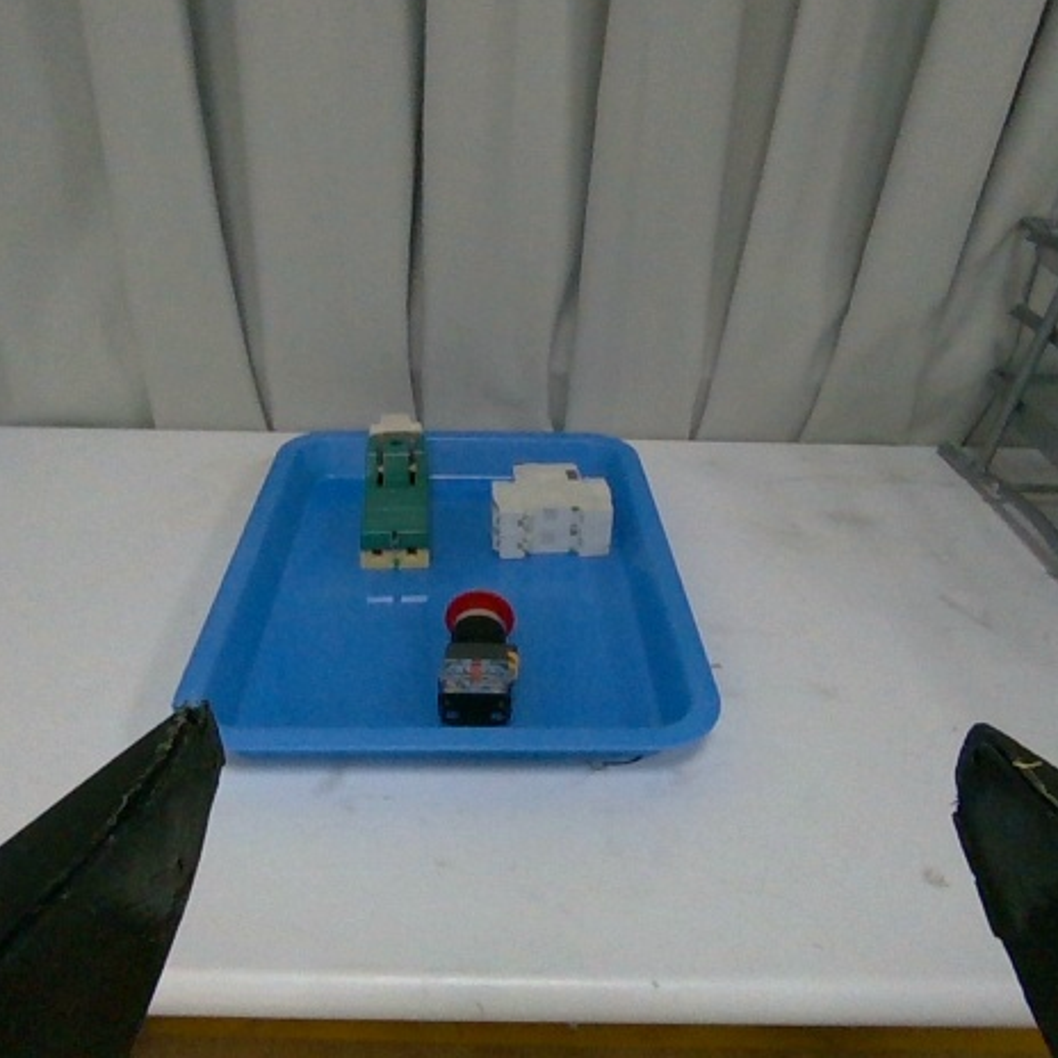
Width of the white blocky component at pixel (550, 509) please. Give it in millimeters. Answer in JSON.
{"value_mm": 77}
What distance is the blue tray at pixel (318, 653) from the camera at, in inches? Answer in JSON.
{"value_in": 20.1}
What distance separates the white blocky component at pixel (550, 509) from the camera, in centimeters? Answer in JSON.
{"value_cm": 59.1}
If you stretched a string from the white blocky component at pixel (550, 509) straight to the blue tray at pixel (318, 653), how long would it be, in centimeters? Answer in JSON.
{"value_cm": 17.7}
